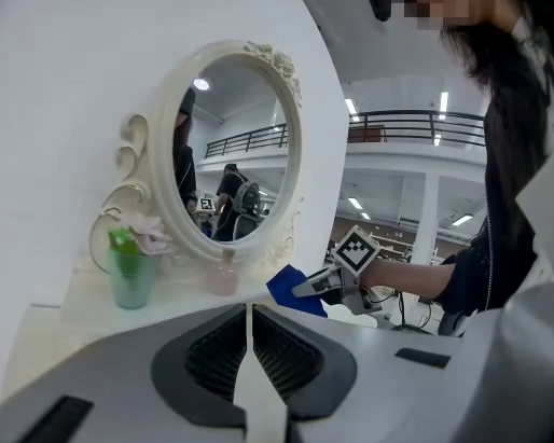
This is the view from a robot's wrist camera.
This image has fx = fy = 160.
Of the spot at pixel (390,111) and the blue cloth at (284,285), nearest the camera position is the blue cloth at (284,285).
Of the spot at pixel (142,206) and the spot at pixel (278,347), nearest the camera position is the spot at pixel (278,347).
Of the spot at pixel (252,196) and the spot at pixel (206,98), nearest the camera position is the spot at pixel (206,98).
